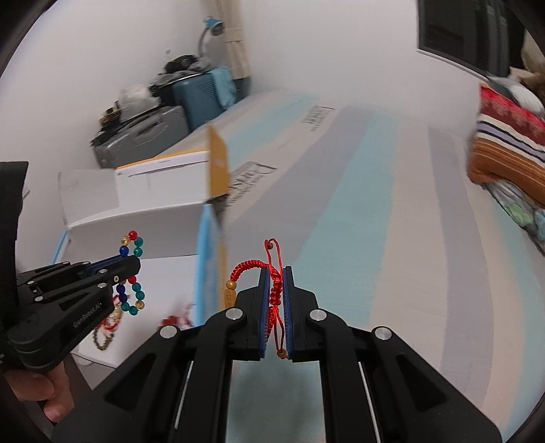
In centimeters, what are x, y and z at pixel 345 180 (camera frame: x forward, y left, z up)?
(53.1, -17.7, 11.0)

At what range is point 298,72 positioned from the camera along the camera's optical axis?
0.955 metres

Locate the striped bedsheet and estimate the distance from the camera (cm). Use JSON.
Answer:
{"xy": [357, 238], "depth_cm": 38.8}

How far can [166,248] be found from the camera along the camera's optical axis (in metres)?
0.344

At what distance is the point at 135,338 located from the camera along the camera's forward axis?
0.815ft

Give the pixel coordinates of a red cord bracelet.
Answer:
(274,289)

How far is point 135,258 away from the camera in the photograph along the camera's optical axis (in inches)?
6.36

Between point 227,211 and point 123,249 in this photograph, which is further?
point 227,211

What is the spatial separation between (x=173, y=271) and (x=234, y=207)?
19.9 centimetres

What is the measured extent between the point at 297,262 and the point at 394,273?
0.579ft

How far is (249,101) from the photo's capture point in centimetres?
102.0

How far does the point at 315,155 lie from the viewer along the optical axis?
63.3cm

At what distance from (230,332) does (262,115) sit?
984 mm

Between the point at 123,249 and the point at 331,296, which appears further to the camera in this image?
the point at 331,296

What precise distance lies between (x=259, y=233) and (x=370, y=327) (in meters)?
0.261

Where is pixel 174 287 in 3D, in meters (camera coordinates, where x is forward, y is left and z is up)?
(0.320, 0.180, -0.113)

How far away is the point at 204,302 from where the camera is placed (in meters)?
0.205

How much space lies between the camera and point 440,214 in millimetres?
430

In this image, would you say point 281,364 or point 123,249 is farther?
point 281,364
